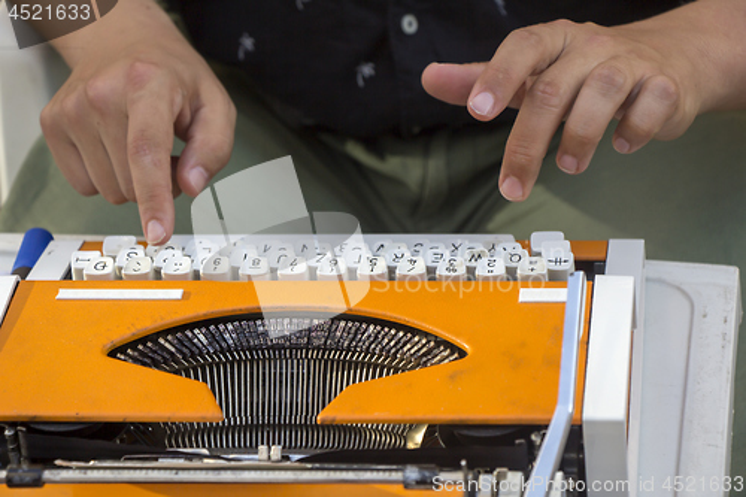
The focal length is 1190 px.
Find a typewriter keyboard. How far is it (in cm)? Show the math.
Pixel: (334, 258)
Endpoints: (39, 263), (603, 254)
Size in pixels = √((603 − 39)² + (263 − 254)²) = 564 px
Actual size ≈ 27.3 cm
Distance from the camera = focal length × actual size / size in pixels = 1190 × 27.3 / 564 = 57.6 cm
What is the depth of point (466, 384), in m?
0.499
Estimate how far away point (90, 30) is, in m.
0.745
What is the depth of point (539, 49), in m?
0.570
